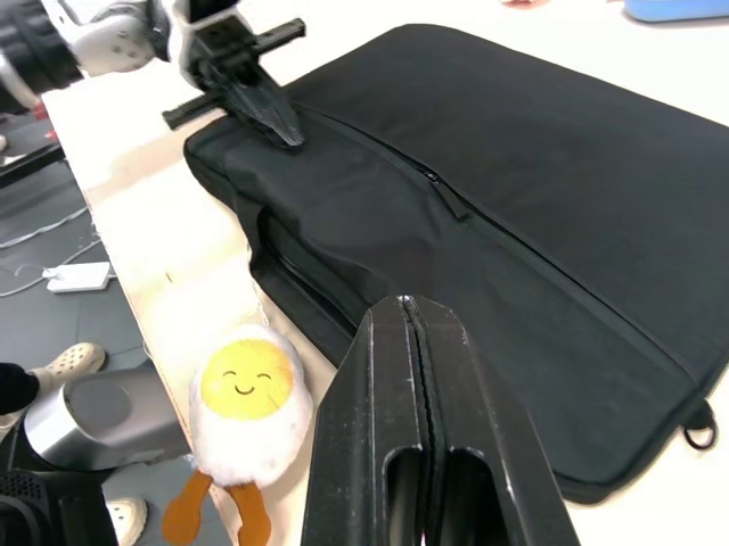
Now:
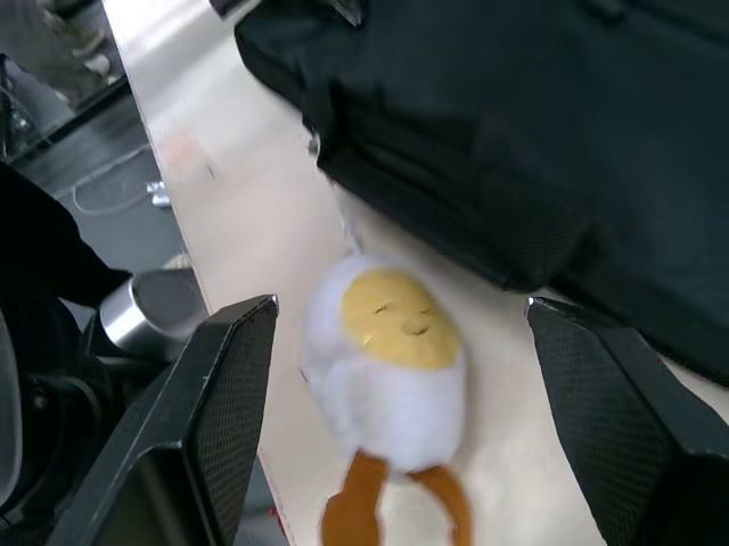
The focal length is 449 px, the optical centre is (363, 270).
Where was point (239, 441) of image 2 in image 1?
on the gripper
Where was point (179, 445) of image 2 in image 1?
on the gripper
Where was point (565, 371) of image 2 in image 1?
on the gripper
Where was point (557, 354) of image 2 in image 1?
on the gripper
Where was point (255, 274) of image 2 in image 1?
hidden
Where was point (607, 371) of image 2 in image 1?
on the gripper
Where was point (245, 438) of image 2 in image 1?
on the gripper
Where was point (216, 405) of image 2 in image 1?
on the gripper
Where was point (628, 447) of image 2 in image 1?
on the gripper
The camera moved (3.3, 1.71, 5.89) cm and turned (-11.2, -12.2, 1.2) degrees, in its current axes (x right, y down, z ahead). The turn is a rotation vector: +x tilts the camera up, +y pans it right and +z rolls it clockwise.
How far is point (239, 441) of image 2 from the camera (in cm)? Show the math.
Same point in image 1: it moves with the camera, so can't triangulate
Depth ≈ 7.3 cm
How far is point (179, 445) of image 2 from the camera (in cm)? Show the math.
Same point in image 1: it moves with the camera, so can't triangulate
Depth ≈ 5.7 cm
